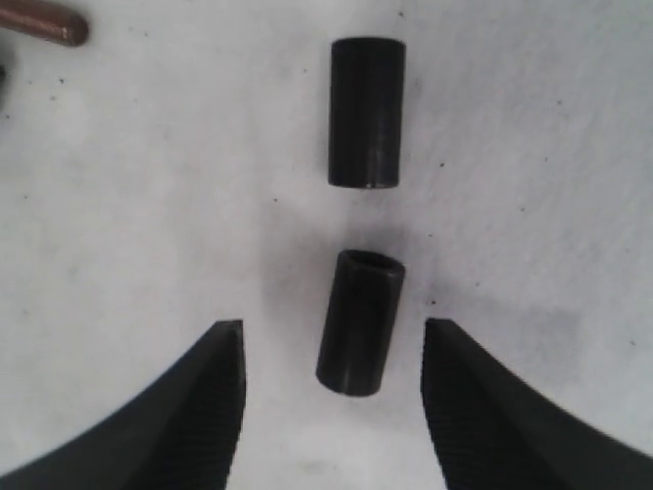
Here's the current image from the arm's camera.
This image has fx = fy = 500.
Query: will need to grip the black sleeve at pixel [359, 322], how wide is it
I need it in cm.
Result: Approx. 1.7 cm
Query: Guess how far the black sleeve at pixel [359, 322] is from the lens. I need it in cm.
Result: Approx. 12.7 cm
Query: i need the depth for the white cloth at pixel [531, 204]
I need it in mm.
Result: Approx. 128 mm
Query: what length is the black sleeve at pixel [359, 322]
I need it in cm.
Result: Approx. 3.7 cm
